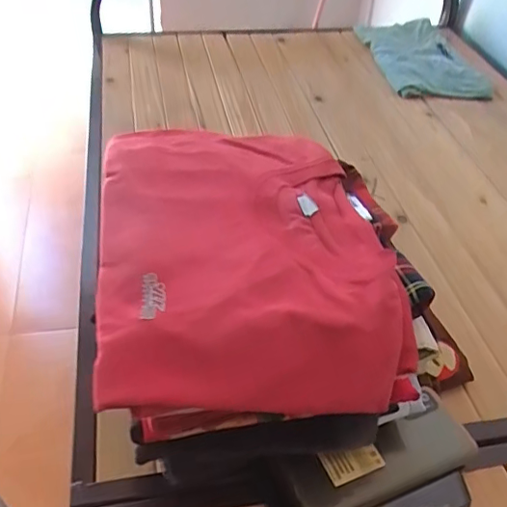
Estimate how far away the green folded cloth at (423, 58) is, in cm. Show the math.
Edges: (354, 28), (491, 98)
True size ≈ 31.5 cm
Size in pixels = sqrt((491 - 354)^2 + (98 - 28)^2) = 154 px
Focal length ≈ 540 px
Distance = focal length * true size / size in pixels = 540 * 31.5 / 154 = 110.5 cm
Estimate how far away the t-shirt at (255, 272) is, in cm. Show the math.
Edges: (95, 308), (410, 308)
True size ≈ 27.4 cm
Size in pixels = 410 - 95 = 315 px
Distance = focal length * true size / size in pixels = 540 * 27.4 / 315 = 47.0 cm
